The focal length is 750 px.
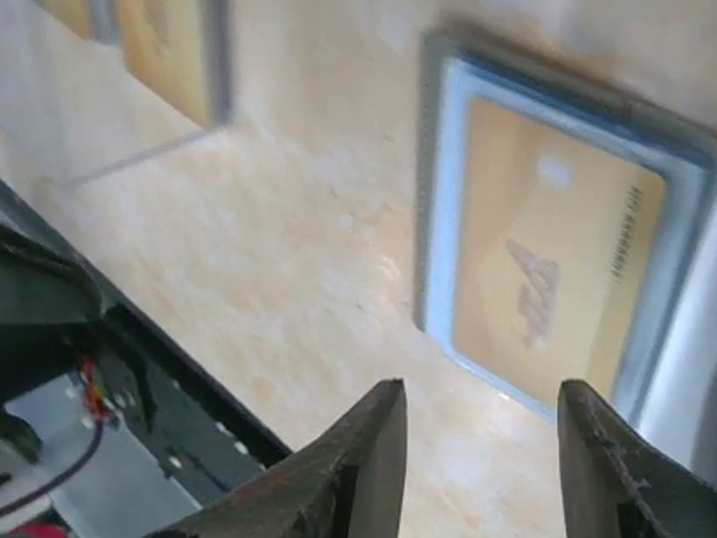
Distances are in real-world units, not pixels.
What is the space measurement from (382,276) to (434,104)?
0.08 m

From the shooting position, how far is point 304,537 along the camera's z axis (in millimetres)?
76

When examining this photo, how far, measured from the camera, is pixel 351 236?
27.0cm

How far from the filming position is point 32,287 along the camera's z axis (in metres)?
0.17

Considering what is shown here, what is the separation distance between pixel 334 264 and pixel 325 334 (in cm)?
4.1

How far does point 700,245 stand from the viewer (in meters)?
0.15

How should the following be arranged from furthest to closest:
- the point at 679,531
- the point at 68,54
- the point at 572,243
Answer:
1. the point at 68,54
2. the point at 572,243
3. the point at 679,531

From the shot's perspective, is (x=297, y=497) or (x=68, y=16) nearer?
(x=297, y=497)

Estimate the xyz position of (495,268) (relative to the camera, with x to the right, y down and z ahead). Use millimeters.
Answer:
(37, 0, 200)

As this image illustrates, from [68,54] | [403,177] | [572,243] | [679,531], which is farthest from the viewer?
[68,54]

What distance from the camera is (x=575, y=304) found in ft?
0.60

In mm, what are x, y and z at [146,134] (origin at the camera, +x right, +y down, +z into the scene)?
(-92, -60, 359)

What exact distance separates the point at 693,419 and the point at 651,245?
4.6cm

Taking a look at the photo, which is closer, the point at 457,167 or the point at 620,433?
the point at 620,433

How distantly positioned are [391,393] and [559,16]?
0.308ft

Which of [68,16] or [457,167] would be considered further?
[68,16]

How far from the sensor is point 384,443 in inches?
4.50

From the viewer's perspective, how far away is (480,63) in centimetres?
18.1

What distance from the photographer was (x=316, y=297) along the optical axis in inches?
12.09

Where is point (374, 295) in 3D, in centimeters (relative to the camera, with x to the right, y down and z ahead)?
(0.7, 1.0, 27.6)

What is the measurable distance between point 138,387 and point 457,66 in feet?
1.30

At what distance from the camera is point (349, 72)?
0.23 meters

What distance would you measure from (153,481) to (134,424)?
0.07 metres
